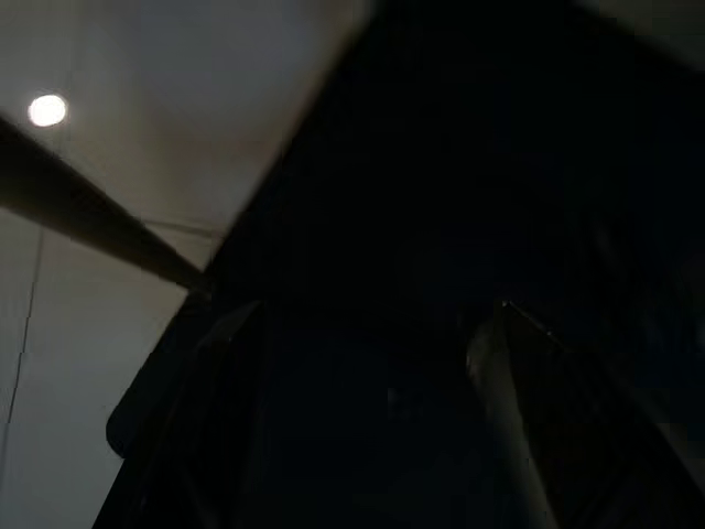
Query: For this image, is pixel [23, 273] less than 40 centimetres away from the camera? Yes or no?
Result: No.
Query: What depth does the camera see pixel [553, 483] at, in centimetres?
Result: Approx. 8.1 centimetres.
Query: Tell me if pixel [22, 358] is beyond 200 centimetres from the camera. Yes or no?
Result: No.
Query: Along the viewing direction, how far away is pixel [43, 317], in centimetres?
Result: Approx. 67.6 centimetres.
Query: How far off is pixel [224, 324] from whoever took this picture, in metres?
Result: Approx. 0.093 metres.
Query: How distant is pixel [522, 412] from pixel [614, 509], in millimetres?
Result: Approx. 31 millimetres.
